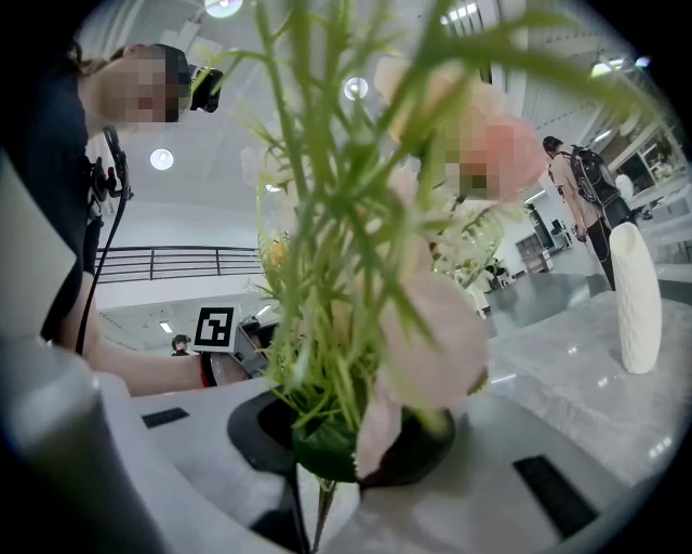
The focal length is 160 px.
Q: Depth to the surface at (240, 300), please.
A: 3.74 m
